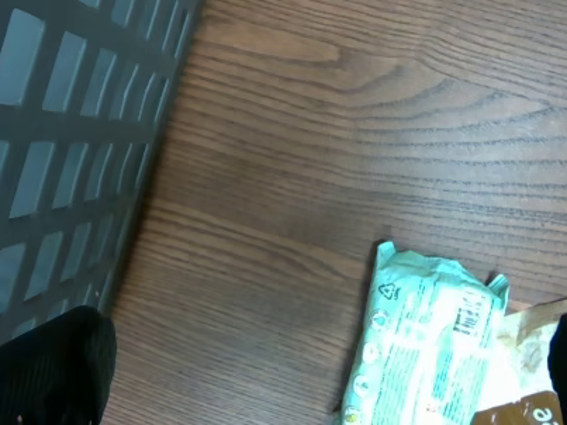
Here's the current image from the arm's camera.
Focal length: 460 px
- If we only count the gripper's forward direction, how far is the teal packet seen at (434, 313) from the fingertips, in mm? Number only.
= 126
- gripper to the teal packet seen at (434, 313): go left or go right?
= right
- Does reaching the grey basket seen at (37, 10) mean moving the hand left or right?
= left
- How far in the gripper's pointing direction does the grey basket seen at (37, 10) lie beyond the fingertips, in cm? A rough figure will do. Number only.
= 7
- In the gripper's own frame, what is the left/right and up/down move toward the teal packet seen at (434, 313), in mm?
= right: 62, then down: 112
